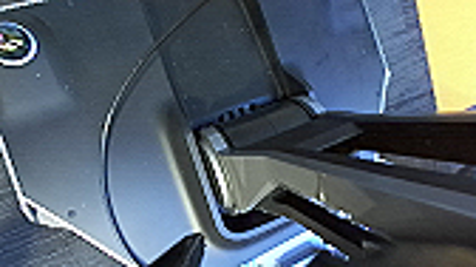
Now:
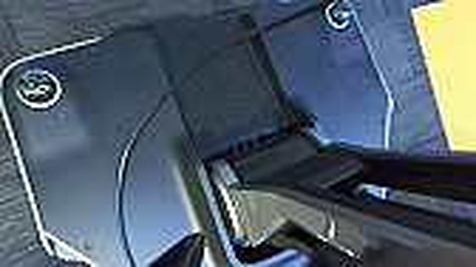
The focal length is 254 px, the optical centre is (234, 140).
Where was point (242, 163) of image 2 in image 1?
[232, 130]
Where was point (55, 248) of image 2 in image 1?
[36, 214]
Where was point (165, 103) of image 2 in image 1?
[153, 66]
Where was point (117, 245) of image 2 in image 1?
[103, 216]
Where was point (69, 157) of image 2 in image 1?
[48, 121]
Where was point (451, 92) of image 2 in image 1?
[446, 70]
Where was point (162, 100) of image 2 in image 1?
[150, 62]
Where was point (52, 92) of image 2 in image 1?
[26, 48]
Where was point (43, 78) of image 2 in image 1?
[15, 32]
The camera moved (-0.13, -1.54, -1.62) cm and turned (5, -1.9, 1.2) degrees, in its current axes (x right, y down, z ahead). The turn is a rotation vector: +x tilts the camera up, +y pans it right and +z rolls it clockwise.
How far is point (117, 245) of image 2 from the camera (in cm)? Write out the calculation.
Same point in image 1: (103, 216)
Lens distortion: small
Corrected for the turn = (103, 216) rotated by (-5, 1.9, -1.2) degrees = (112, 242)
Disparity in x = 112 - 117 = -5 px, too small to triangulate
Estimated depth ≈ 36.3 cm
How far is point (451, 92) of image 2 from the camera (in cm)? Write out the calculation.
Same point in image 1: (446, 70)
Lens distortion: small
Corrected for the turn = (446, 70) rotated by (-5, 1.9, -1.2) degrees = (455, 87)
Disparity in y = 87 - 92 = -5 px, too small to triangulate
Estimated depth ≈ 104.2 cm
